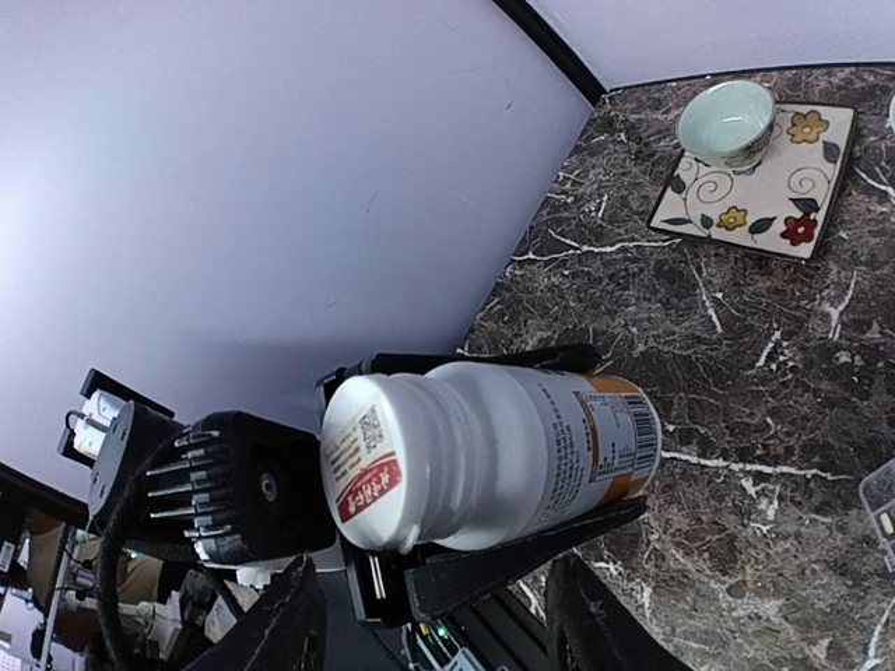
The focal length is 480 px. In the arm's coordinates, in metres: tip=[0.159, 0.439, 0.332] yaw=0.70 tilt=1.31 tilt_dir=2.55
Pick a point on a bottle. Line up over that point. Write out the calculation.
Bottle: pixel (467, 455)
Spot straight below the gripper: (751, 613)
Offset right in the picture ~ 0.016 m (measured parallel to the ground, though from here the point appears left of the landing spot)
Offset up in the picture ~ 0.023 m
Picture right, in the arm's axes = (cos(yaw), sin(yaw)) = (cos(0.70), sin(0.70)) = (0.765, 0.644)
Picture up, in the arm's axes = (-sin(yaw), cos(yaw)) = (-0.644, 0.765)
Move = offset right * picture right + offset up * picture up = 0.016 * (0.765, 0.644) + 0.023 * (-0.644, 0.765) = (-0.003, 0.028) m
Goal = tip + move = (0.159, 0.439) + (-0.003, 0.028) = (0.156, 0.467) m
Distance to move = sqrt((-0.003)**2 + 0.028**2) = 0.028 m
Lined up to begin with (within 0.02 m)? 0.028 >= 0.02, so no
